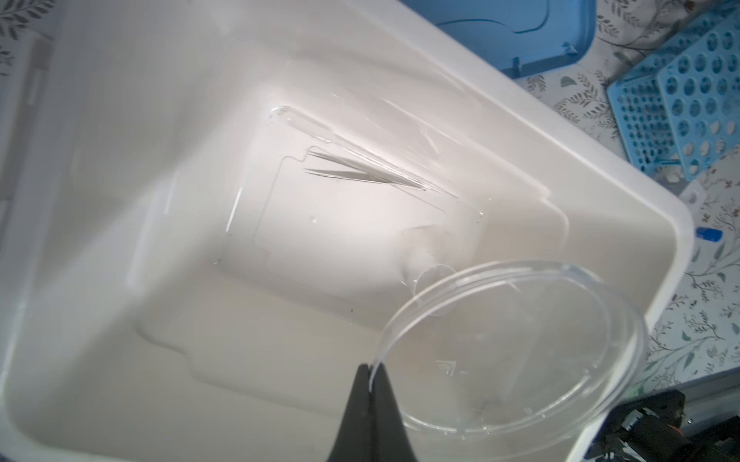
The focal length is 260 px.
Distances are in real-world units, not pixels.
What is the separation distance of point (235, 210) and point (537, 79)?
0.37 meters

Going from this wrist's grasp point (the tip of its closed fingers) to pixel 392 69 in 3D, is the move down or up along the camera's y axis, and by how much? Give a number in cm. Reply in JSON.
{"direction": "up", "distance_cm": 12.9}

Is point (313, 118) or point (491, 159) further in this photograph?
point (313, 118)

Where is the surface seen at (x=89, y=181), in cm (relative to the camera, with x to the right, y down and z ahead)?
(-12.0, -2.0, 11.1)

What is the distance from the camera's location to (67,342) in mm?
128

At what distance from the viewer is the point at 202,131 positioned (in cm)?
17.5

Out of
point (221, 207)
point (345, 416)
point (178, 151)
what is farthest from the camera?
point (221, 207)

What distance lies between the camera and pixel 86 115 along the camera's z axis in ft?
0.33

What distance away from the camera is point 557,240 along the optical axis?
9.05 inches

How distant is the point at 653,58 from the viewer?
1.027 feet

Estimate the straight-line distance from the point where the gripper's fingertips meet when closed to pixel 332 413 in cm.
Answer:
13.1

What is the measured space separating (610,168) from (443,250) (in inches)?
7.57

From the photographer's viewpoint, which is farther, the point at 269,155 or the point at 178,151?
the point at 269,155

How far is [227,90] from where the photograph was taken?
0.602 feet

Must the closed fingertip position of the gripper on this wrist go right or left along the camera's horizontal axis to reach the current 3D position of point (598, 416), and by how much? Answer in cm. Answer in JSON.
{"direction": "right", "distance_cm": 13.4}

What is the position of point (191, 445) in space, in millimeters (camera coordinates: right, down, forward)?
(-95, 107, 137)

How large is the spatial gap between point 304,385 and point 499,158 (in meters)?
0.22

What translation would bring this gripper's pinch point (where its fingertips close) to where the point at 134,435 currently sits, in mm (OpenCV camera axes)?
(-118, 45, 36)

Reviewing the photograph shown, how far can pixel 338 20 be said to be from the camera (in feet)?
0.38

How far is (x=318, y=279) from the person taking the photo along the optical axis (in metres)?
0.30

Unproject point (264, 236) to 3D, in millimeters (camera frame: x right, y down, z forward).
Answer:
(-114, 5, 280)

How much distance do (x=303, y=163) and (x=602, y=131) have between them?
1.234ft

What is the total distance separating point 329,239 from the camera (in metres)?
0.29

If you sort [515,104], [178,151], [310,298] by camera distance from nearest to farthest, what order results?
[515,104] → [178,151] → [310,298]

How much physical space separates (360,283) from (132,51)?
254 millimetres

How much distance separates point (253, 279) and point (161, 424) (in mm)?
154

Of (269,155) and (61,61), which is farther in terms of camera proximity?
(269,155)
